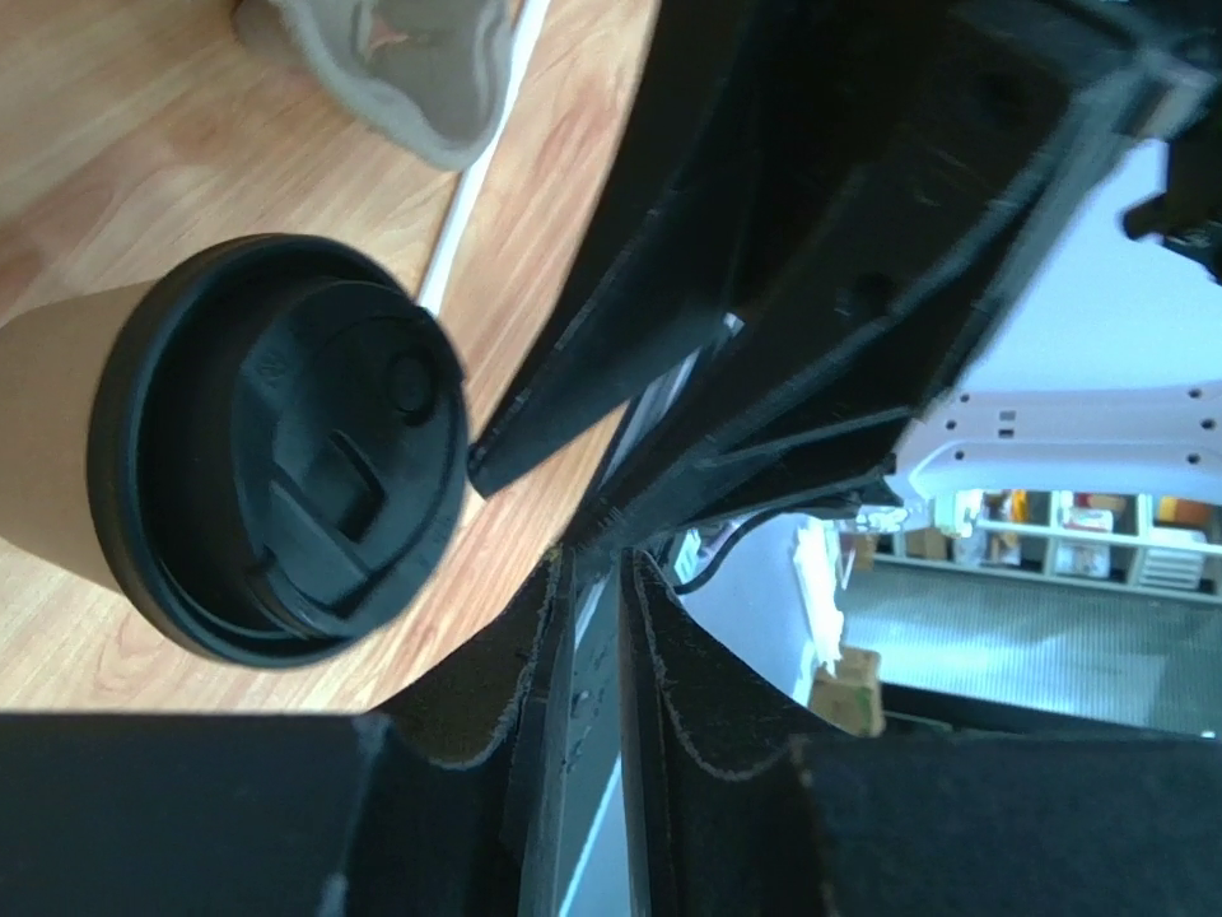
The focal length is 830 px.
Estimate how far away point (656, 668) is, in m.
0.091
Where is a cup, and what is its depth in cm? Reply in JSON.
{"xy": [201, 424], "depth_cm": 14.0}
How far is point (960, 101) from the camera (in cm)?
12.0
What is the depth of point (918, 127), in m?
0.124
